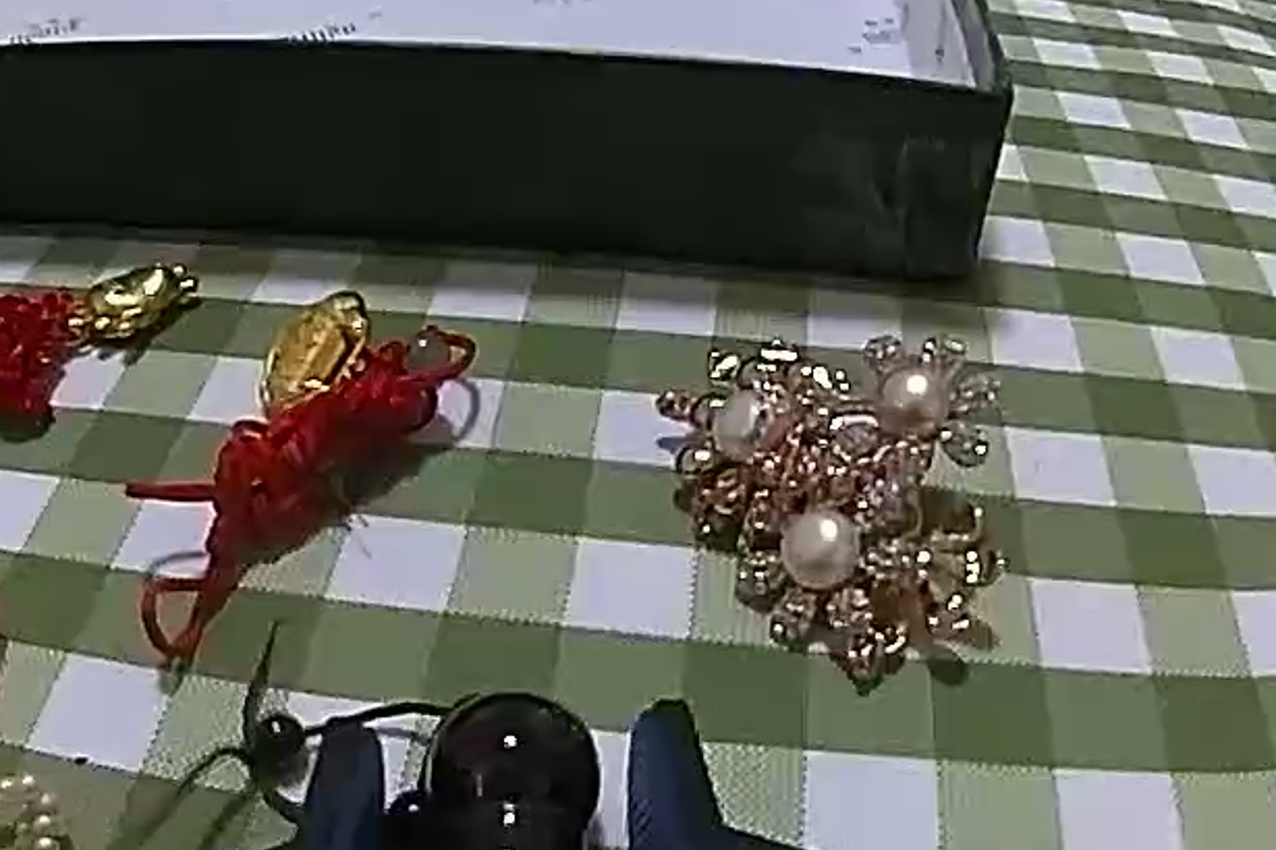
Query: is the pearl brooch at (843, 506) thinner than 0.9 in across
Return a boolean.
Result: False
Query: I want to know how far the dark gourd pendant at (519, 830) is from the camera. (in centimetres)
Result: The depth is 11.4 cm.
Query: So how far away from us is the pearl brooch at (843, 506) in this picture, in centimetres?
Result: 14.4 cm or so.
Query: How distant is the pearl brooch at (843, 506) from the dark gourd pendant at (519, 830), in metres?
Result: approx 0.056 m
